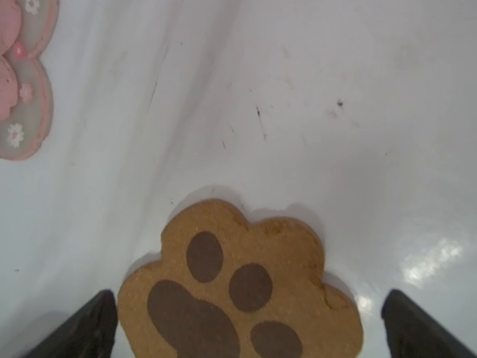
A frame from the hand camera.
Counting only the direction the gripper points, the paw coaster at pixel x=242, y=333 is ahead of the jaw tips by 2.1 centimeters.
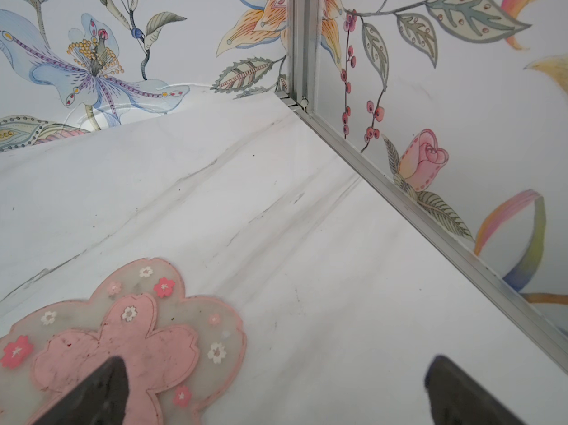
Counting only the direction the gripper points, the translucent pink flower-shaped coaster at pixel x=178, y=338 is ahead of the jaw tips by 7.4 centimeters.
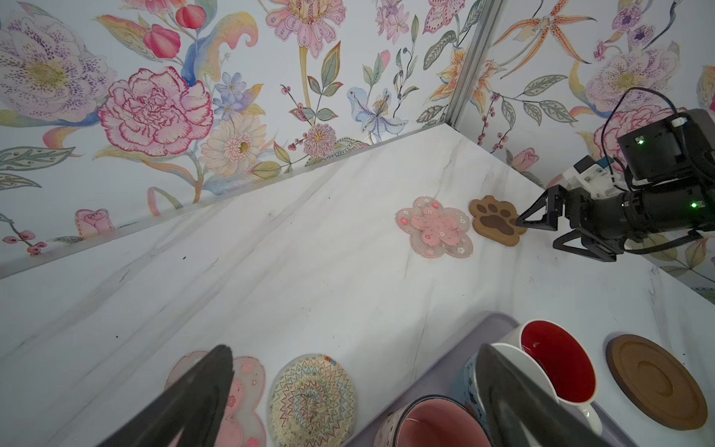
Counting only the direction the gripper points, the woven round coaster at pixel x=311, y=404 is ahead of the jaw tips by 11.9 centimeters.
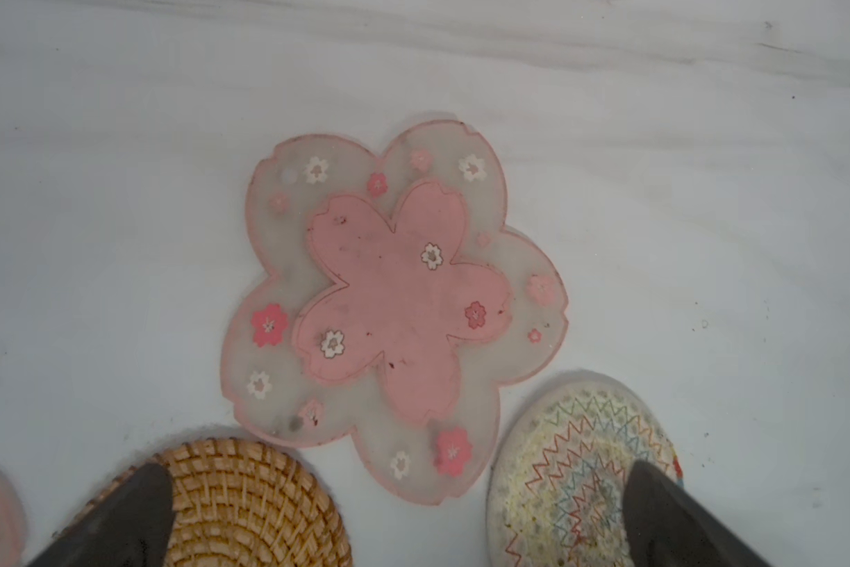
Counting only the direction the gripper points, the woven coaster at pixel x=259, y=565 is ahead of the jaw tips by 4.0 centimeters.
